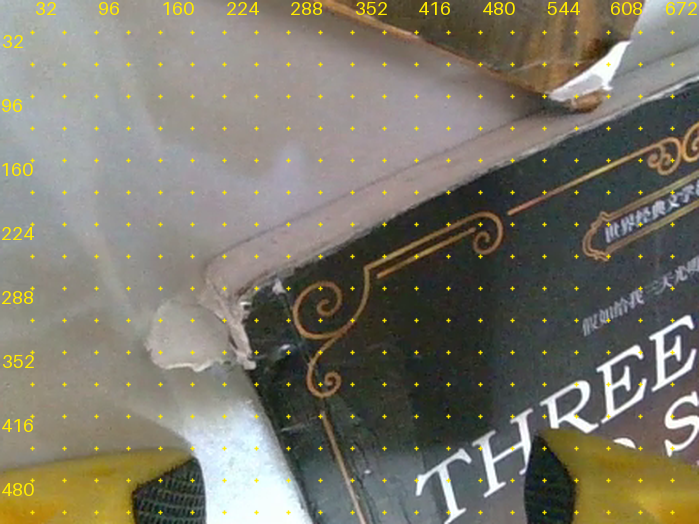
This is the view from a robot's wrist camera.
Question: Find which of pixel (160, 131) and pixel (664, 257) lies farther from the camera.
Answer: pixel (664, 257)

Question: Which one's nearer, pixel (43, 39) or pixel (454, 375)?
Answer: pixel (43, 39)

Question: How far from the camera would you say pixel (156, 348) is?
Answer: 7.9 centimeters

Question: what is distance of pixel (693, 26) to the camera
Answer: 10.0 centimeters

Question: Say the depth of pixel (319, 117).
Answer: 7.8 centimeters

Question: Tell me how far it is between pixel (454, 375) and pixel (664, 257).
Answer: 4.1 centimeters

